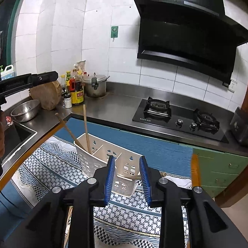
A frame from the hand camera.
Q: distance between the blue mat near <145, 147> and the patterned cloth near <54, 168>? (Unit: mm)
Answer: roughly 394mm
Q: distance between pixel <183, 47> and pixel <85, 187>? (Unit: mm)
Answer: roughly 1061mm
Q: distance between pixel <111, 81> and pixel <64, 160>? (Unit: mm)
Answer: roughly 946mm
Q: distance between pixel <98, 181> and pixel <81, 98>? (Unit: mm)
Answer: roughly 927mm
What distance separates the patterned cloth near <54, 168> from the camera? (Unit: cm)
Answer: 37.2cm.
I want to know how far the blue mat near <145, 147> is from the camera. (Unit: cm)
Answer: 50.2cm from the camera.
